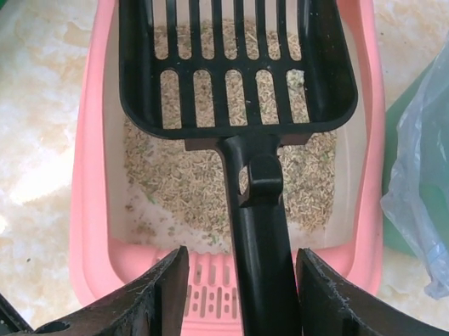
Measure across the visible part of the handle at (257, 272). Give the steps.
Actual size ≈ 1.9 cm
Edges: (237, 275), (293, 268)
Apparent size = sqrt((293 - 237)^2 + (275 - 268)^2) = 56 px
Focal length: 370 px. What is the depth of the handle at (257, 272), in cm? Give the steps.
Depth = focal length * actual size / apparent size = 370 * 1.9 / 56 = 12.6 cm
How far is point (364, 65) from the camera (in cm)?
32.9
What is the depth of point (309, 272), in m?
0.121
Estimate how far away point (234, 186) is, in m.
0.132
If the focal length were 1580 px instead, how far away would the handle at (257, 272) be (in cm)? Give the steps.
Depth = focal length * actual size / apparent size = 1580 * 1.9 / 56 = 53.6 cm
